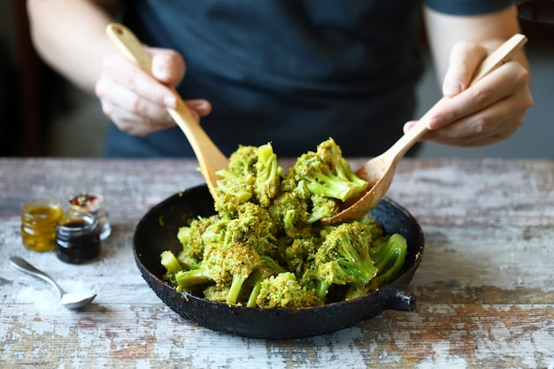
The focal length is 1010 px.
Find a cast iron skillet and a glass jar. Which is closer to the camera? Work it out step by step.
Cast iron skillet: at (266, 319), depth ≈ 82.7 cm
Glass jar: at (40, 224), depth ≈ 99.7 cm
Comparison: 82.7 < 99.7
Closer to the camera: cast iron skillet
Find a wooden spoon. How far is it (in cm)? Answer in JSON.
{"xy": [401, 147], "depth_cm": 95.5}
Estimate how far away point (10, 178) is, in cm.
114.6
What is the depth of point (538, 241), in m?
1.034
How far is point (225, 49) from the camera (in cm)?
121.2
